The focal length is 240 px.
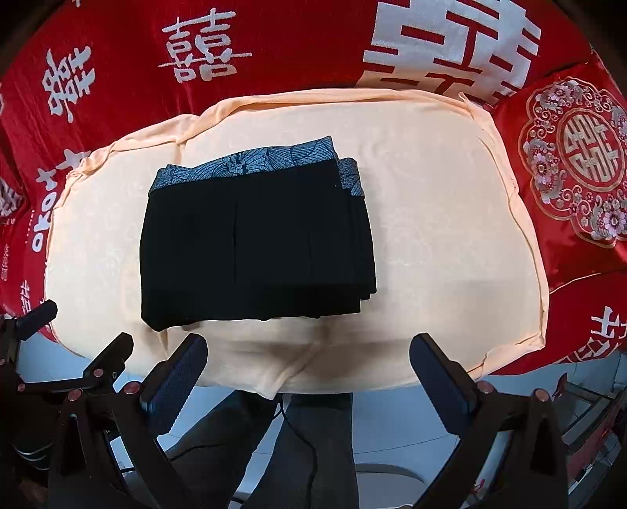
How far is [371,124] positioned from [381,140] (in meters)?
0.037

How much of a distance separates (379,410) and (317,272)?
2.589 ft

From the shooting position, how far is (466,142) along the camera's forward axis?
324 mm

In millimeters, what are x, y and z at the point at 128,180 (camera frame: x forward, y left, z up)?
(365, 366, 175)

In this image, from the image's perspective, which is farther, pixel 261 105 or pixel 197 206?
pixel 261 105

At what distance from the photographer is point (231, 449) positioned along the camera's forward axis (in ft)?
1.045

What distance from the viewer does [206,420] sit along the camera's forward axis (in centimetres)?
38.2

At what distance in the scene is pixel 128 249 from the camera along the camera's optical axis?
342mm

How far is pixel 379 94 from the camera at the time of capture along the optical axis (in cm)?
33.5

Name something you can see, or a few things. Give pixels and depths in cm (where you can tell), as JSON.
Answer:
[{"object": "peach cloth", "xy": [451, 235], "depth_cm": 30.4}, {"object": "red embroidered cushion", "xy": [576, 165]}, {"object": "pants", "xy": [255, 247], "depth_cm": 24.2}]

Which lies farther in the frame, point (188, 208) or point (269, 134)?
point (269, 134)

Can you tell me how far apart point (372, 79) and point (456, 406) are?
1.538ft

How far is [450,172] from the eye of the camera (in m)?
0.317

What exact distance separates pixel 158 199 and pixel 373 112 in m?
0.361

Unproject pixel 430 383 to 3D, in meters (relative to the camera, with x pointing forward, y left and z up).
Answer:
(0.084, -0.052, -0.050)

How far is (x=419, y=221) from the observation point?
0.309m

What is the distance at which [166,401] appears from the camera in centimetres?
6.9
